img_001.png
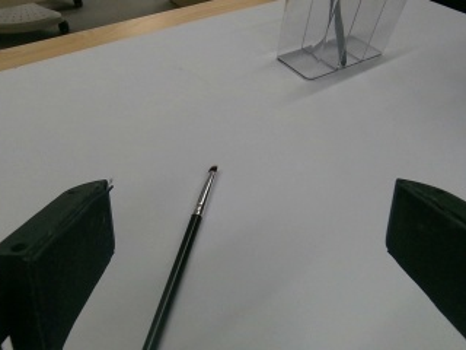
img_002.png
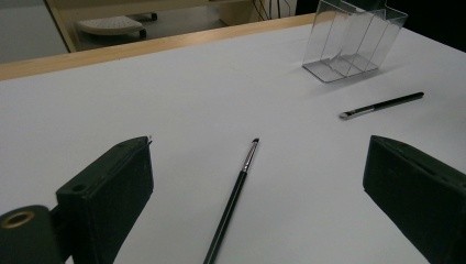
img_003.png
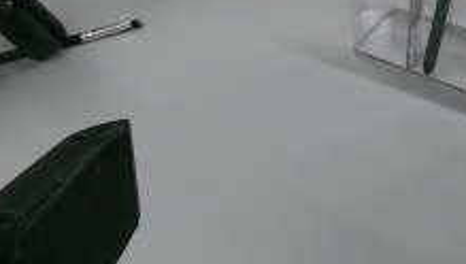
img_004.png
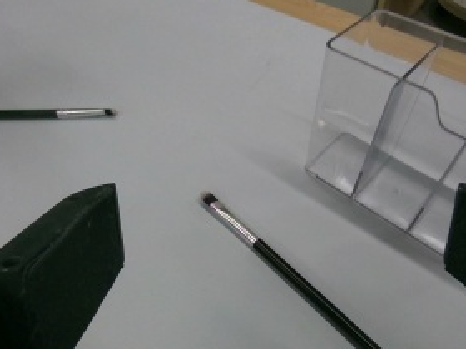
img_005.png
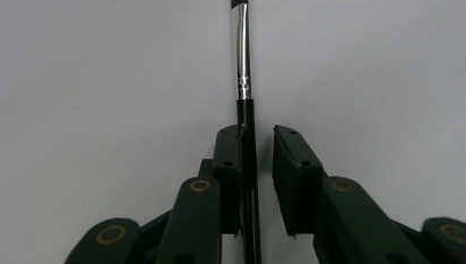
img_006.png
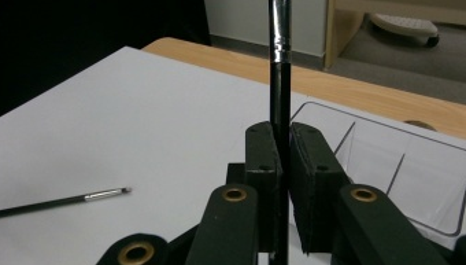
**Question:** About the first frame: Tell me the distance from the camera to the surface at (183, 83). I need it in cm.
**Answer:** 32.9 cm.

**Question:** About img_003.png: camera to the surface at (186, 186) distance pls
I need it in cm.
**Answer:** 25.2 cm.

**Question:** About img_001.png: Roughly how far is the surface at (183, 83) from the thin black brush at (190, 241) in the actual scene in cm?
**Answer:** 18.8 cm.

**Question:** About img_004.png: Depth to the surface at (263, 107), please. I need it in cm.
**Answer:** 31.5 cm.

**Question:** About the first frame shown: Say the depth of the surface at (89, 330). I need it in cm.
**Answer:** 16.8 cm.

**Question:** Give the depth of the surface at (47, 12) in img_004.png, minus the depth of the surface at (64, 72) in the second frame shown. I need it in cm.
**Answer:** 9.8 cm.

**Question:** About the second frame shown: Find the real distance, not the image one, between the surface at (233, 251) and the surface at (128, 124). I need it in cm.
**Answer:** 18.0 cm.

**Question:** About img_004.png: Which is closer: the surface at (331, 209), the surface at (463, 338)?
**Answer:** The surface at (463, 338).

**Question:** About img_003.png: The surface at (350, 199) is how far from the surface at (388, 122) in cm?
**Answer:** 5.4 cm.

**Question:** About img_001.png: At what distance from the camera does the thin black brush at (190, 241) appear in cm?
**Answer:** 20.4 cm.

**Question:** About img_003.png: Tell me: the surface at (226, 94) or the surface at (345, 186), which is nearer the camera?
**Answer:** The surface at (345, 186).

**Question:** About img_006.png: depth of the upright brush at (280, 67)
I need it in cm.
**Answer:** 8.8 cm.

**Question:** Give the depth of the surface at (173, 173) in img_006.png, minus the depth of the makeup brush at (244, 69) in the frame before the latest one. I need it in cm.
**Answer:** 23.7 cm.

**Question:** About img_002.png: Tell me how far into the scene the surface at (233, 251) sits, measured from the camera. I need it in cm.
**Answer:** 18.1 cm.

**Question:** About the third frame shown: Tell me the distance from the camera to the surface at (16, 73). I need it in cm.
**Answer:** 36.2 cm.

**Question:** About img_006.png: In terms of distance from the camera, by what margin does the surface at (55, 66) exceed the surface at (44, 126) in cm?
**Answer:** 87.0 cm.

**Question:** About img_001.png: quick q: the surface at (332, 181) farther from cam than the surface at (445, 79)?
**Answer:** No.

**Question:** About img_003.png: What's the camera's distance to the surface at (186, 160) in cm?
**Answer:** 26.4 cm.

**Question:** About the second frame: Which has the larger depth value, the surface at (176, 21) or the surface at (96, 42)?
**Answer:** The surface at (176, 21).

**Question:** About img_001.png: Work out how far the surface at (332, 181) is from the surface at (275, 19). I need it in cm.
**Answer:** 29.5 cm.

